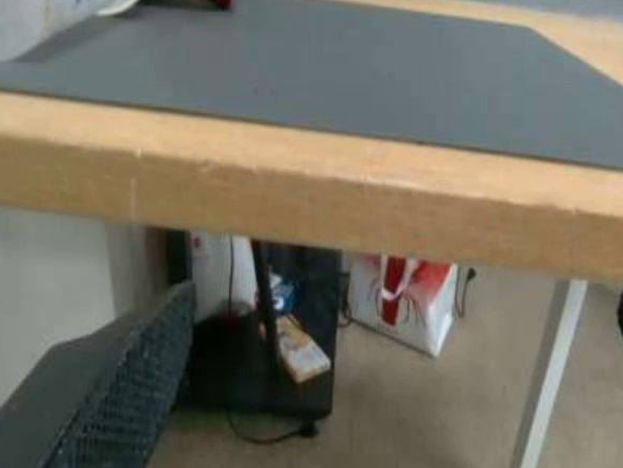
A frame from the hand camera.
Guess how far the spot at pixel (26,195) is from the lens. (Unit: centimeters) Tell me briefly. Roughly 19.2 centimetres.
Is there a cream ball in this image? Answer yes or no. no
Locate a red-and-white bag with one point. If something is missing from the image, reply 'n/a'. (408,300)
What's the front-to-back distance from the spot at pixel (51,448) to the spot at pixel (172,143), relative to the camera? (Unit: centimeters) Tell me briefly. Around 11.9 centimetres, I think.
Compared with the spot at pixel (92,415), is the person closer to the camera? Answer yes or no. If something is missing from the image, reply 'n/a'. n/a
